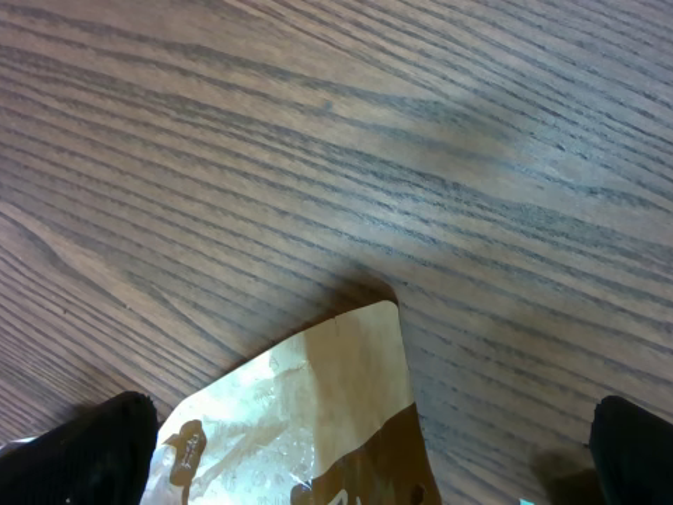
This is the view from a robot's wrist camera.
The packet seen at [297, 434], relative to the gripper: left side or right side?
Left
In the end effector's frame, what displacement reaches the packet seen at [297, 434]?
25 mm to the left, then 41 mm down, then 34 mm forward
